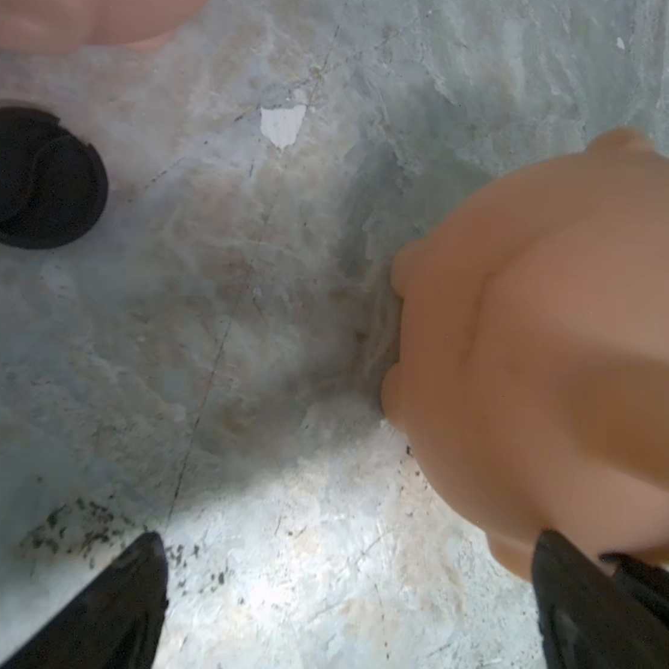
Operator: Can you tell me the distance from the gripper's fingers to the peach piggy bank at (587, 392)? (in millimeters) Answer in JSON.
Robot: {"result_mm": 66}
